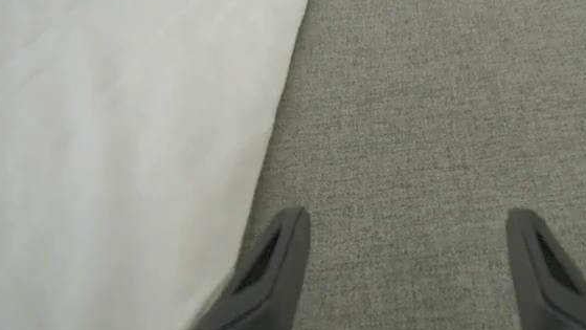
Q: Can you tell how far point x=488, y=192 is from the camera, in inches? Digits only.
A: 5.6
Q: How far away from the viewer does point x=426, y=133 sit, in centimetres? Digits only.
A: 16.5
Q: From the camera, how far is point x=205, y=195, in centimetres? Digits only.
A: 17.1
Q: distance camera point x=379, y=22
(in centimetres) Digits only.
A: 21.6
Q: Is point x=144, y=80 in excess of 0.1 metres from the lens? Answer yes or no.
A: Yes.
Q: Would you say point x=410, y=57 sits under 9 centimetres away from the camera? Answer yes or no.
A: No.
